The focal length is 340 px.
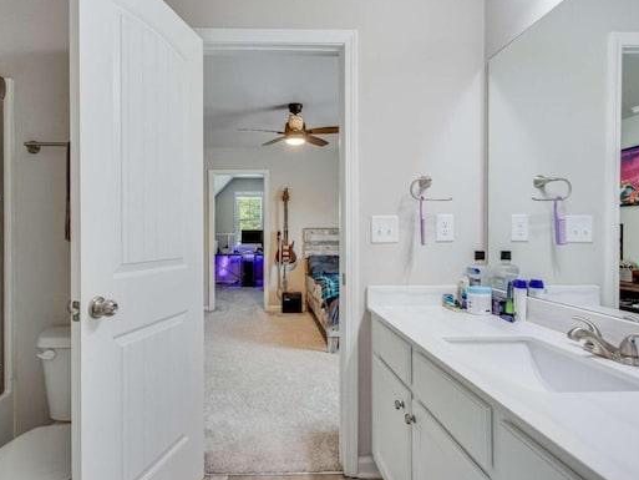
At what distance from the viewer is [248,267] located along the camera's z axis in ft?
27.0

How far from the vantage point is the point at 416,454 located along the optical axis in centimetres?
120

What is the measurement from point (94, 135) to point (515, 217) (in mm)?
1738

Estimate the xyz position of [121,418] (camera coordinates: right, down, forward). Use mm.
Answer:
(-676, 606, 1115)

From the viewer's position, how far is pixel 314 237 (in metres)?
5.62

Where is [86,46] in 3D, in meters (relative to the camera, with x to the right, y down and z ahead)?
(-0.72, -0.59, 0.99)

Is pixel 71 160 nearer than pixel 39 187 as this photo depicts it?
Yes

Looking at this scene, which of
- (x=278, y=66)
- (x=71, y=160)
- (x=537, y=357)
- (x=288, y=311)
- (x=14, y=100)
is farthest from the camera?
(x=288, y=311)

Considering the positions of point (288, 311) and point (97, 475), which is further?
point (288, 311)

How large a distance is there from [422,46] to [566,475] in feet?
5.84

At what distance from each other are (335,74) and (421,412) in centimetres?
283

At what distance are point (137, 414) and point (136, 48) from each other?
1319 millimetres

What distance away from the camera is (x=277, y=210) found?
5.54 meters

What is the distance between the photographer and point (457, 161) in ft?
5.89

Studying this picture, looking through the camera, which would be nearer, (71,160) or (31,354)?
(71,160)

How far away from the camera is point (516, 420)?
728 mm

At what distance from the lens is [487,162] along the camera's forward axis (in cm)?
180

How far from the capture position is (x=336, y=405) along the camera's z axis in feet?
7.87

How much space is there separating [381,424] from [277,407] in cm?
103

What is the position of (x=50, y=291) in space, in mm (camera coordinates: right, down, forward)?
(-1290, 245, 1540)

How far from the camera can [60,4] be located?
1.54m

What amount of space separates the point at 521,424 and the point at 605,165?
3.09ft

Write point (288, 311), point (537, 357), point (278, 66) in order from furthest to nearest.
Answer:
point (288, 311) → point (278, 66) → point (537, 357)
